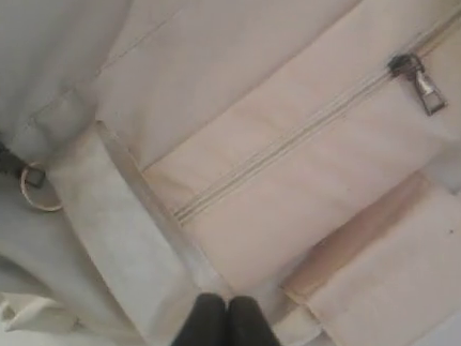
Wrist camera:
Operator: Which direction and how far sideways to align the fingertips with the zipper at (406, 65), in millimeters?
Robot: 94 millimeters to the right.
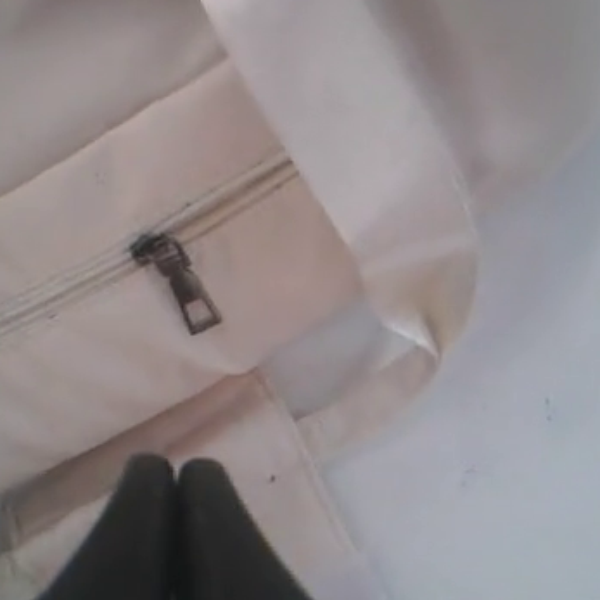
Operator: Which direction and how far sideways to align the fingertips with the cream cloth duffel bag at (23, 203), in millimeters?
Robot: 44 millimeters to the left.
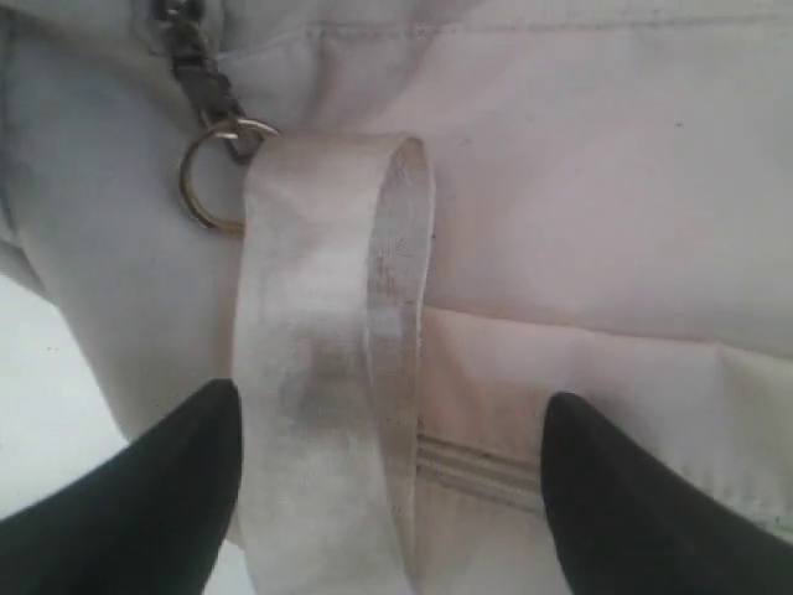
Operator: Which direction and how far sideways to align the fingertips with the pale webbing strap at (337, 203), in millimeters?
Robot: 10 millimeters to the left.
